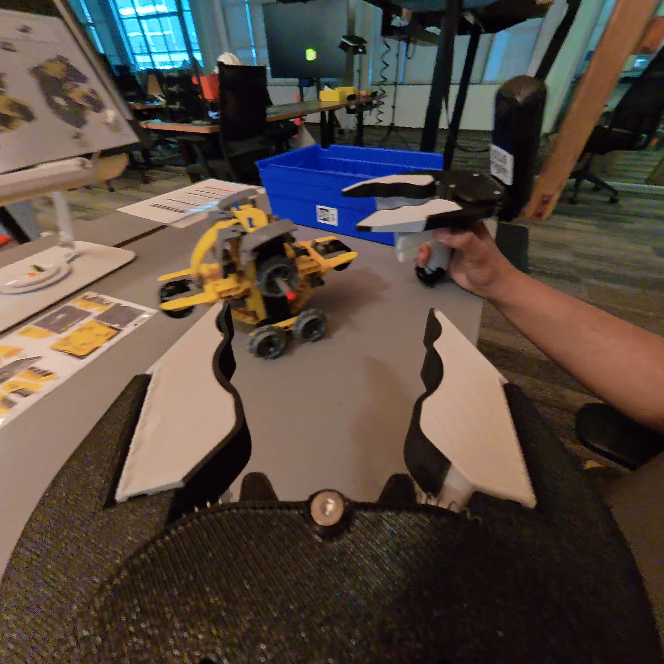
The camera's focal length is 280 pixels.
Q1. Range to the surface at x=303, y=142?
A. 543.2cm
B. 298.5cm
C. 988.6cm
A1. B

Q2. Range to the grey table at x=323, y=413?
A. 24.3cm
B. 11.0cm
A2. A

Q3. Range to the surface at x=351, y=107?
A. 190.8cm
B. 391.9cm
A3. B

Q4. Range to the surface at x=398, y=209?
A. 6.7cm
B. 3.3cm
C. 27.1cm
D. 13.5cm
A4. C

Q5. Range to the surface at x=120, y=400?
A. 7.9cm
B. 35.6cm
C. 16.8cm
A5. A

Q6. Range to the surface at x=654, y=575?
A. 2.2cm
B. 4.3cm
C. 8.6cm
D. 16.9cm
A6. D

